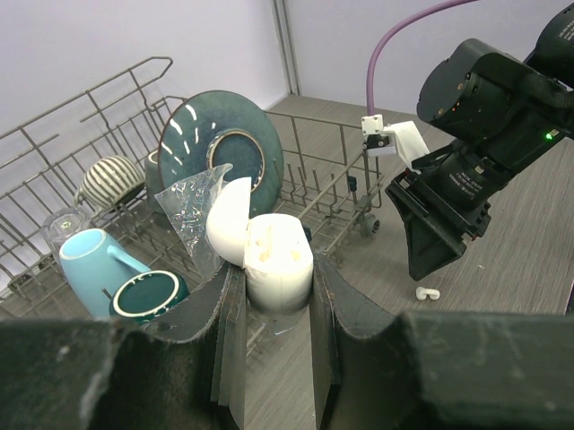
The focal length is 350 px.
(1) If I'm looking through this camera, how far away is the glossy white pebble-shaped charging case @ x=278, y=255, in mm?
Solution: 118 mm
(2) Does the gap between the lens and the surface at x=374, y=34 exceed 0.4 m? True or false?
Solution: True
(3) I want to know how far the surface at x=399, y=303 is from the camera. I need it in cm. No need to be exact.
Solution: 44 cm
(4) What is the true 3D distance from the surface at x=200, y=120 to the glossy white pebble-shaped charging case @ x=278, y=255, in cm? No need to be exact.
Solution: 39 cm
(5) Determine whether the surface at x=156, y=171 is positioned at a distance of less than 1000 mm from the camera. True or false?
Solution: True
